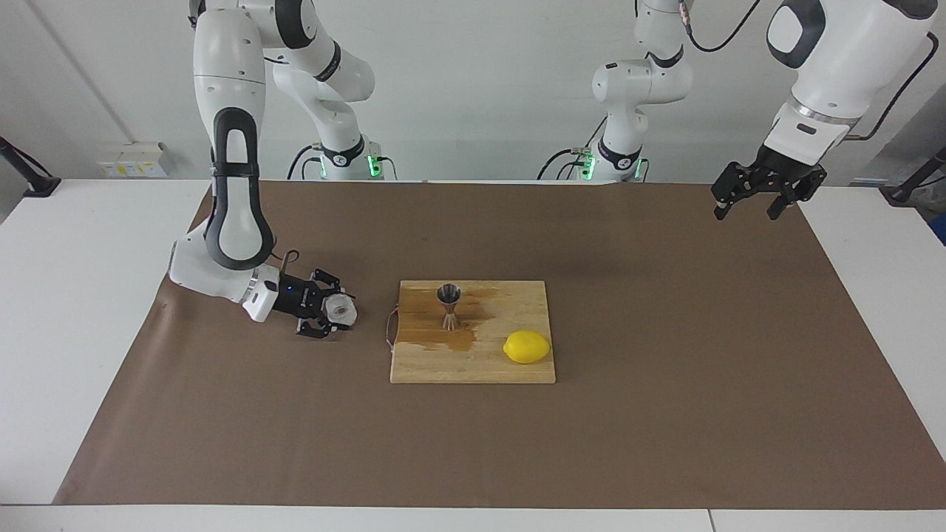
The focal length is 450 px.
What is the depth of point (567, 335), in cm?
97.6
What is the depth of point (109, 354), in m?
0.936
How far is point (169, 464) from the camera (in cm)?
81.4
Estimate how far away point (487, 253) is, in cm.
110.8
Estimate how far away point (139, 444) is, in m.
0.833
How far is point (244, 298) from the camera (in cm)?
83.7
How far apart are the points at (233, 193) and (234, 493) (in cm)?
51.5
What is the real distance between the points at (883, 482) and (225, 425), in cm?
121.0
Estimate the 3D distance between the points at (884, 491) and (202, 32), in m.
1.393
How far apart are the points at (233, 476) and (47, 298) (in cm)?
63.5
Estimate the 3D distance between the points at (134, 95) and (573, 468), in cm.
196.5
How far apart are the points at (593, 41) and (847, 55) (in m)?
1.195
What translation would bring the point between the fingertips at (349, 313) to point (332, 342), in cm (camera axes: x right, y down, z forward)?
-2.6, 5.7, -3.5
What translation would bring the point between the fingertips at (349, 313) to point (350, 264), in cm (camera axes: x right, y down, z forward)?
-2.0, -10.7, 8.0
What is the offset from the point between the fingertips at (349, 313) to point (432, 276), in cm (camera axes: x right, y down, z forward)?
17.6, -8.0, 7.1
